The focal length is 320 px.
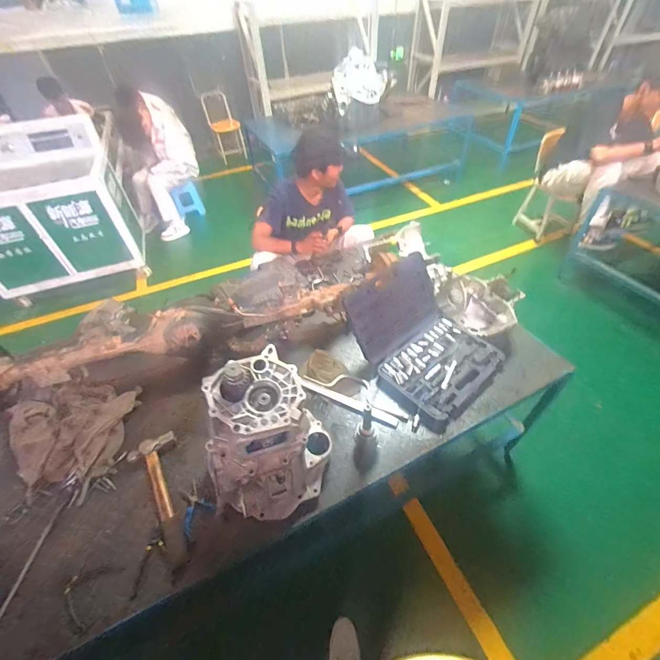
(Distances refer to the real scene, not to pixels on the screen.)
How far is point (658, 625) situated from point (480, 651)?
59.4cm

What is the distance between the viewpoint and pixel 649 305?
186.8cm

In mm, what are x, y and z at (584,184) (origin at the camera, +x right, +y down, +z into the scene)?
(1563, -893, 1989)

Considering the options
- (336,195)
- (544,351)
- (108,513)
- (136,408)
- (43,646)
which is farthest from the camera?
(336,195)

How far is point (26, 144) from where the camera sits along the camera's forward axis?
1.84 metres

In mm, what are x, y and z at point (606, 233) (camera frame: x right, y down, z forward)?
(1754, -614, 2055)

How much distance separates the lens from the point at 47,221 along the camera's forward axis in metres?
1.83

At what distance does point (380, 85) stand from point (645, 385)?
245.0 centimetres

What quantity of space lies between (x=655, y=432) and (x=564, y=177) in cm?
157.2

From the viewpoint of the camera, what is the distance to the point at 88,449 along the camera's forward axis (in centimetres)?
93.3

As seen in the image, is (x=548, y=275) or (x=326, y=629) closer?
(x=326, y=629)

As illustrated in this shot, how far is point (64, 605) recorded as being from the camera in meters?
0.69

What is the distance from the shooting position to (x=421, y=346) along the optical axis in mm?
1149

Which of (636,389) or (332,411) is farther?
(636,389)

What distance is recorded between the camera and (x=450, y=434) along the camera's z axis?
96.9cm

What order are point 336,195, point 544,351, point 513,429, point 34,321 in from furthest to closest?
point 34,321 > point 336,195 > point 513,429 > point 544,351

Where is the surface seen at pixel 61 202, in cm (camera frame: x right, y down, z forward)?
(-149.4, -71.1, 180.5)

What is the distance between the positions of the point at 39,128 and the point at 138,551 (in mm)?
2467

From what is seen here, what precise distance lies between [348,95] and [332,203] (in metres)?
1.07

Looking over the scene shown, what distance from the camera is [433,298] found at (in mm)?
1261

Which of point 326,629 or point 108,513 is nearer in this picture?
point 108,513

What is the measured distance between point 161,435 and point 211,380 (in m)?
0.46

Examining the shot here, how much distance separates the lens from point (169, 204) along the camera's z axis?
2.49 meters
